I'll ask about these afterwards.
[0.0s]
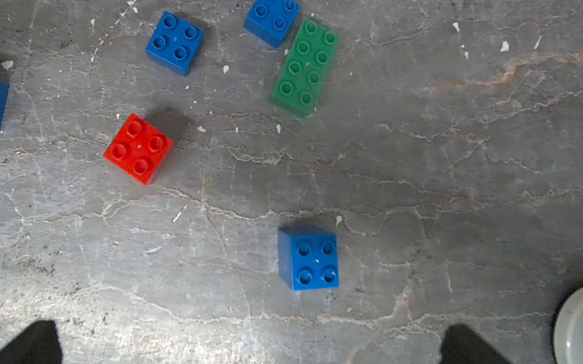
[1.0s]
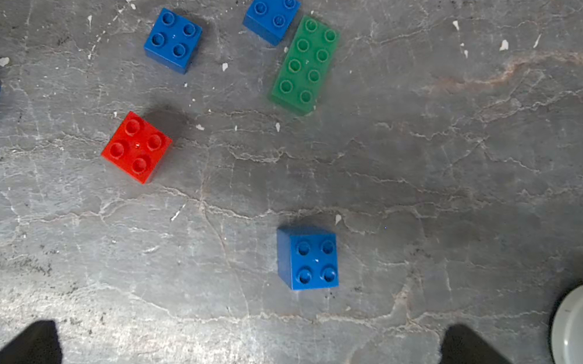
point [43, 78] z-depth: 25.6 centimetres
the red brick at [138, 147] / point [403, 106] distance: 20.9 centimetres
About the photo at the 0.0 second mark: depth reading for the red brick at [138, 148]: 24.0 centimetres
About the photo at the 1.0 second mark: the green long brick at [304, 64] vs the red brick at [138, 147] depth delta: 4.5 centimetres
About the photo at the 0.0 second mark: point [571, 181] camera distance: 36.2 centimetres
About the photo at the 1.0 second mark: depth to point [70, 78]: 26.0 centimetres
